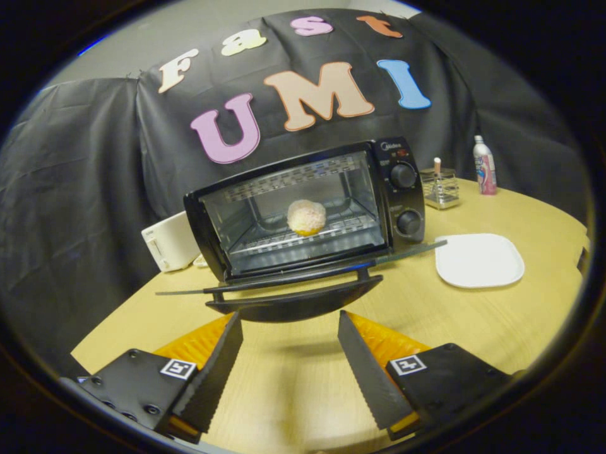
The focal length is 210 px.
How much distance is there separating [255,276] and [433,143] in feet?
2.69

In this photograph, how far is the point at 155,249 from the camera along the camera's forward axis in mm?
481

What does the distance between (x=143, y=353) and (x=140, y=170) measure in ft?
3.37

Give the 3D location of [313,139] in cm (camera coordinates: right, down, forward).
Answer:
(4.0, -36.1, 67.6)

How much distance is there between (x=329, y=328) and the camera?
0.661 feet

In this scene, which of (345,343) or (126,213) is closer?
(345,343)

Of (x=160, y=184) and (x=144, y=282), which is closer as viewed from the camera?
(x=144, y=282)

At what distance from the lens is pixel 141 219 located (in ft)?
2.35

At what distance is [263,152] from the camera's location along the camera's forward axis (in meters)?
0.71

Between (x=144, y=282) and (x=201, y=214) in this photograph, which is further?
(x=144, y=282)

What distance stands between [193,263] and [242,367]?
1.320 feet

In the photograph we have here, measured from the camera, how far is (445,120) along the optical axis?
57.8cm

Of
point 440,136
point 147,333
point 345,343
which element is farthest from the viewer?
point 440,136

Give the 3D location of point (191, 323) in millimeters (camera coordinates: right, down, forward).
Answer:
(-170, 169, 251)

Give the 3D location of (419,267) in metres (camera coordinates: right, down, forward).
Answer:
(0.170, 0.065, 0.262)

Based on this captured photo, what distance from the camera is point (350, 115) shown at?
629mm

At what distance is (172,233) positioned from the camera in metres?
0.49

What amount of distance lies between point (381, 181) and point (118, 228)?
93.2 cm

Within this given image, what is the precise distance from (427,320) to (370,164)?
0.23 metres

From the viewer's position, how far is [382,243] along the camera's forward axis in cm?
29.3

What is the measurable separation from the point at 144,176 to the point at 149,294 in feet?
2.30

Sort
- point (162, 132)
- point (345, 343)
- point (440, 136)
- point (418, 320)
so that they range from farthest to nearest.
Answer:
point (162, 132)
point (440, 136)
point (418, 320)
point (345, 343)

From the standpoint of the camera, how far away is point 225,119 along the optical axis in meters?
0.67
